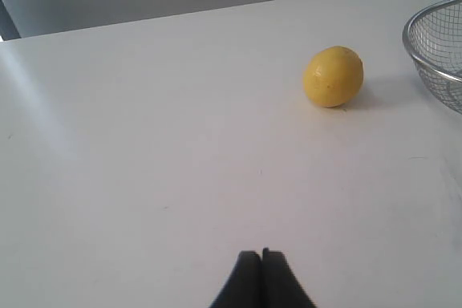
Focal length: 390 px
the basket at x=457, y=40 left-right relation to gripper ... Right
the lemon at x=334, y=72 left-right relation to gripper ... Right
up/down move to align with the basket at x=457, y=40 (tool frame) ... 0.056m up
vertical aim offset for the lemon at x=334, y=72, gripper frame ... 0.031m up
